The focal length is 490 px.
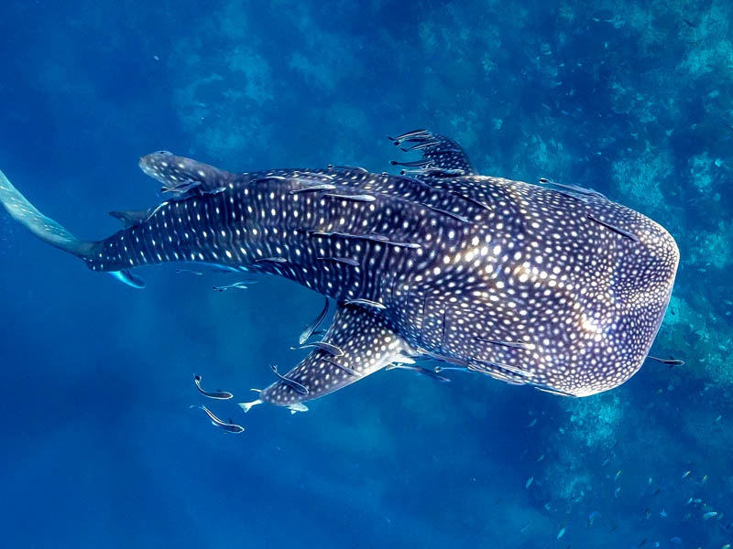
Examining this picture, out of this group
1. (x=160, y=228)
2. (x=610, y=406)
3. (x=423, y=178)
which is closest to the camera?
(x=423, y=178)

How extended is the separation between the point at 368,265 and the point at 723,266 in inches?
606

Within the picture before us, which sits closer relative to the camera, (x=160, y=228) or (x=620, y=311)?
(x=620, y=311)

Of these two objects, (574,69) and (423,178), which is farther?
(574,69)

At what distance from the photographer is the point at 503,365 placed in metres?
4.41

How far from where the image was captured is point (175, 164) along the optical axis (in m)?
5.82

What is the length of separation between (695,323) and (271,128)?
1564 cm

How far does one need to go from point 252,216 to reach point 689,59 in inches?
672

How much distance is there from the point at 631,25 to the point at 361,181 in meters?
15.7

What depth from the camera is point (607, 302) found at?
421 centimetres

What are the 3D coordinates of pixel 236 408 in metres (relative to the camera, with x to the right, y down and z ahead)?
(-4.40, 4.58, 16.81)

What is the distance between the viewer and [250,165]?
56.7 feet

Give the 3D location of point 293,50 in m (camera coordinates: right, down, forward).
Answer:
(-2.71, -8.41, 18.41)

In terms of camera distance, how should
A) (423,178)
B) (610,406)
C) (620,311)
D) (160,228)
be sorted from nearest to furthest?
(620,311)
(423,178)
(160,228)
(610,406)

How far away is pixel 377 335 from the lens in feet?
17.4

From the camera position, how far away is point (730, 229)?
15274 millimetres

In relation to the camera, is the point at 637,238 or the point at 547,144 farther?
the point at 547,144

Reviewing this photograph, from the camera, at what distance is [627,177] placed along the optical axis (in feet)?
51.4

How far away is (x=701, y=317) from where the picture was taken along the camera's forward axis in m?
14.9

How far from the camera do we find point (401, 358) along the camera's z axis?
5.41 meters

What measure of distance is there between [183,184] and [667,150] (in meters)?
16.1

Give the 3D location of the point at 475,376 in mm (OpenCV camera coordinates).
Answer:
(3480, 3241, 15233)

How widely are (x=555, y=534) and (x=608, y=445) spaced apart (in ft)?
11.9
